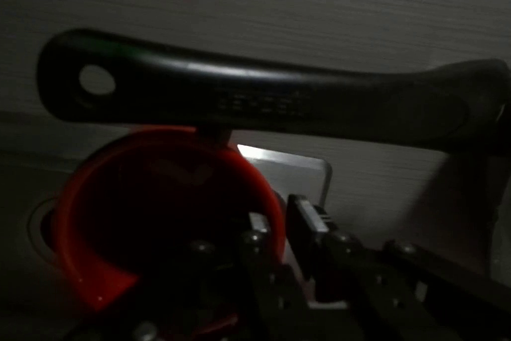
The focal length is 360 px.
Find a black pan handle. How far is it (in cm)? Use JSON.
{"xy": [261, 94], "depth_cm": 12.3}
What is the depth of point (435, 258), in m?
0.116
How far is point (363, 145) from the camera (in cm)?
21.6
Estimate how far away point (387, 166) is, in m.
0.221
